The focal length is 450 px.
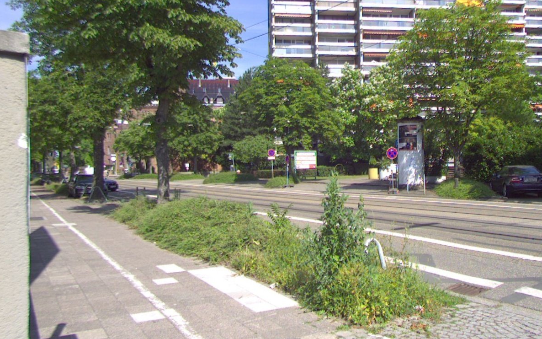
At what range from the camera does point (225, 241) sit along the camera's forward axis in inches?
311

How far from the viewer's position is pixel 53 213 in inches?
676

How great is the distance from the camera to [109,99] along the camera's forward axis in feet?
71.5

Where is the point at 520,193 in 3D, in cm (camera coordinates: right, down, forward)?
(1173, 108, 2036)

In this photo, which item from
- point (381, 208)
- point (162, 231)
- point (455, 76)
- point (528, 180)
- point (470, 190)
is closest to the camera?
point (162, 231)

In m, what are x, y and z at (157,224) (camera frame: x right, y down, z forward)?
(-2.51, 1.18, 10.42)

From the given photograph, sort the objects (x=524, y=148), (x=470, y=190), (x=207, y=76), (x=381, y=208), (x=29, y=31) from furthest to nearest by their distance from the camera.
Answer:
(x=524, y=148), (x=470, y=190), (x=381, y=208), (x=207, y=76), (x=29, y=31)

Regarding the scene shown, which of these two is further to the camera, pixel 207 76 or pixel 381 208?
pixel 381 208

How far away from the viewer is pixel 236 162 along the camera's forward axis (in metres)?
65.3

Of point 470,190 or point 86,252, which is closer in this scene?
point 86,252

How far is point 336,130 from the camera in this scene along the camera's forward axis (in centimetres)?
3849

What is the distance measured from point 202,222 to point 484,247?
549cm

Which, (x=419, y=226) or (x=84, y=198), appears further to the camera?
(x=84, y=198)

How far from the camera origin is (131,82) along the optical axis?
14.2m

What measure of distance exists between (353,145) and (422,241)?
39299mm

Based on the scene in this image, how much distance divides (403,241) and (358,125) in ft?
140

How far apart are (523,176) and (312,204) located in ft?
30.0

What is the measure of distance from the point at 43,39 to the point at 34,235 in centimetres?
1028

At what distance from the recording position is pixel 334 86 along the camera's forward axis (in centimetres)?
4841

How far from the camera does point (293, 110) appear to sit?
3621cm

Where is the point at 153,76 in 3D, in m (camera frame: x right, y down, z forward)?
(-3.27, -2.52, 13.12)

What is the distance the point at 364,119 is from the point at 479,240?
38434mm

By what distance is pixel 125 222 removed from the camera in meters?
13.2
